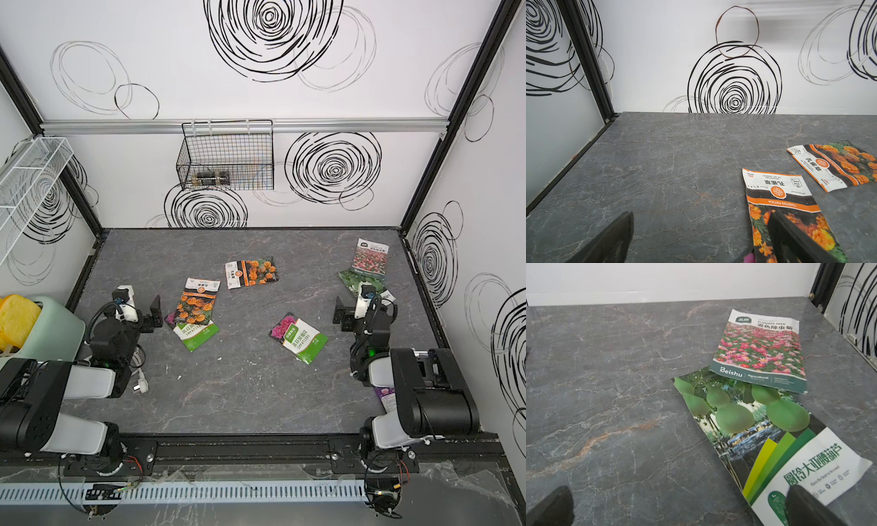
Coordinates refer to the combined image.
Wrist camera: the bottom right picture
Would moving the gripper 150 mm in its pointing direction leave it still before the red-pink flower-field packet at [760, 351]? Yes
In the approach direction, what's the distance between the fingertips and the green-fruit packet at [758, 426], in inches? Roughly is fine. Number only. 5
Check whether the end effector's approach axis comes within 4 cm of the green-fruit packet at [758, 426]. No
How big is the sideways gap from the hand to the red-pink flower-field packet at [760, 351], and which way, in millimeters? right 108
